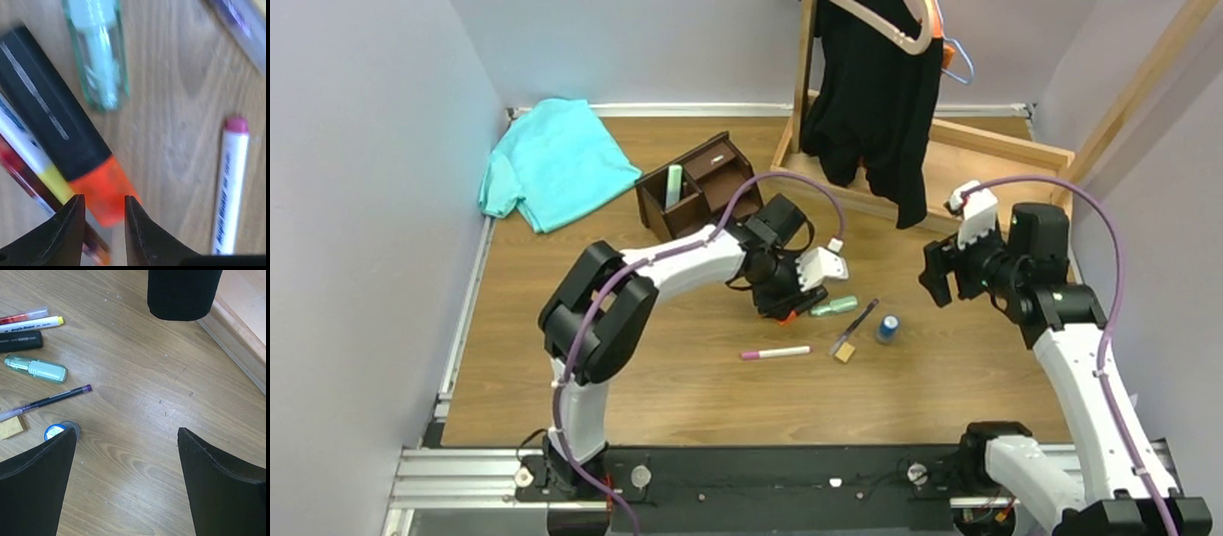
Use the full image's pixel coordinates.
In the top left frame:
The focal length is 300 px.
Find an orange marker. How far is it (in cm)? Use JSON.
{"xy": [57, 130], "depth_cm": 14.0}
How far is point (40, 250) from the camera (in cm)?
8.1
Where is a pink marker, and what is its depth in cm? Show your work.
Location: (229, 183)
Edges: (217, 184), (242, 186)
Apparent size = √((242 - 217)² + (186 - 184)²) = 25 px
Physical size ≈ 1.3 cm
Distance from the camera = focal length · physical size / apparent size = 300 · 1.3 / 25 = 15.6 cm
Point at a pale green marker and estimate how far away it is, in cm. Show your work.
Location: (96, 46)
Edges: (72, 45), (123, 38)
Apparent size = √((123 - 72)² + (45 - 38)²) = 51 px
Physical size ≈ 2.4 cm
Distance from the camera = focal length · physical size / apparent size = 300 · 2.4 / 51 = 14.1 cm
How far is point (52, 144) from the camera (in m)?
0.14
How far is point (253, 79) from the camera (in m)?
0.15
